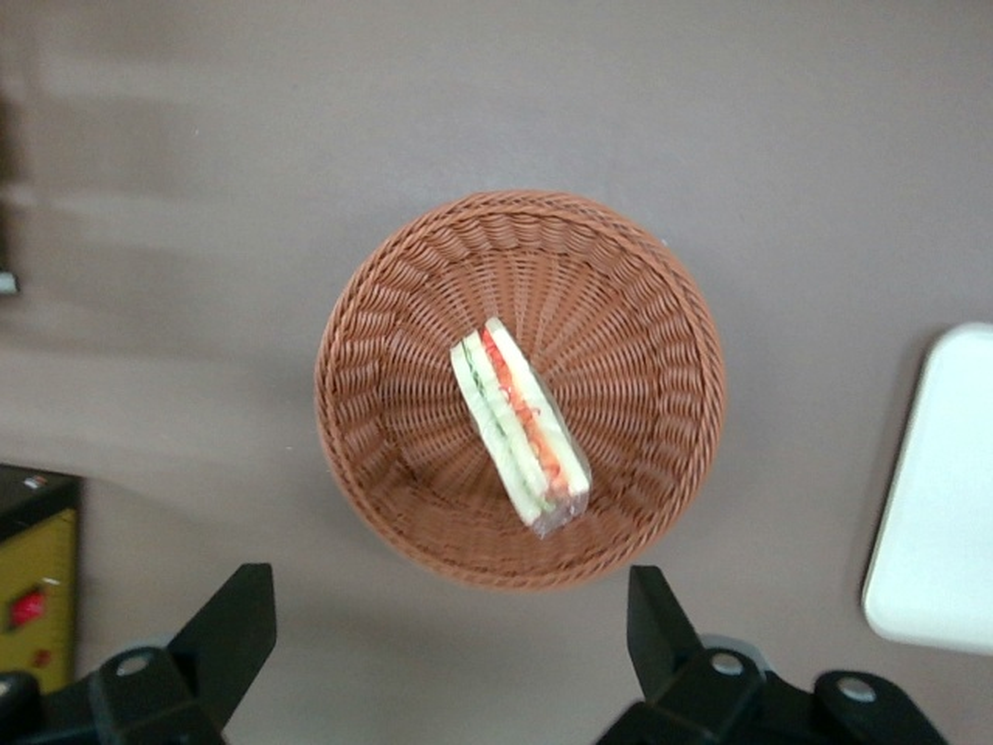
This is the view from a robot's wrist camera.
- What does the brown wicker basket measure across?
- 28.9 cm.
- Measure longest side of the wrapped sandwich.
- 14.8 cm.
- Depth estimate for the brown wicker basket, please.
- 46.3 cm.
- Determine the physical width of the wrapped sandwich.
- 5.3 cm.
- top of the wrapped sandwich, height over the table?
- 13.1 cm.
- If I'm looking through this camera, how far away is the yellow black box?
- 45.9 cm.
